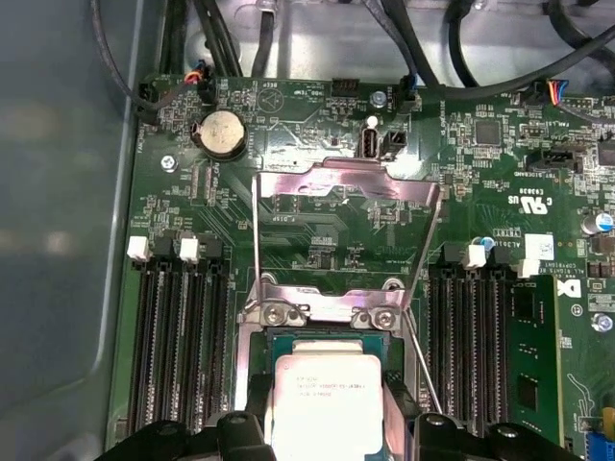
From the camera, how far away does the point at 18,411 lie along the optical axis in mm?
110

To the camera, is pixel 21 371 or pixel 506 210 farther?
pixel 506 210

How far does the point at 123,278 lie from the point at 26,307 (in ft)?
0.169

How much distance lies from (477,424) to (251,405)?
0.098m

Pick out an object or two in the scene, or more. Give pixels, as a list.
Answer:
- cpu cover [345, 174]

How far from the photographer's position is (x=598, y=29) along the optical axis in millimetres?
202

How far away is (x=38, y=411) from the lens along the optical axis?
4.69 inches

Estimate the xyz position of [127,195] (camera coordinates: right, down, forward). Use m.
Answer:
(-0.079, -0.017, 0.169)

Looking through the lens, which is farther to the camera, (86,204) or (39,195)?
(86,204)

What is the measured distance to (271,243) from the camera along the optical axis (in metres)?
0.168

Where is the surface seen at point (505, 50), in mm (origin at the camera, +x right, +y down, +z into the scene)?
(105, -97, 198)

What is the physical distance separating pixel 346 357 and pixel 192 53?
0.552 ft

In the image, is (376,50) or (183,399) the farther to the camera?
(376,50)

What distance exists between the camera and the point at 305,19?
19.9 centimetres

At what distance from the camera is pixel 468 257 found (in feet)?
0.498

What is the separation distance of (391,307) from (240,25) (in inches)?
6.47

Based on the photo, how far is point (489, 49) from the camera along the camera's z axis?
0.648 feet

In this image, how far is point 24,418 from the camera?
0.370 ft
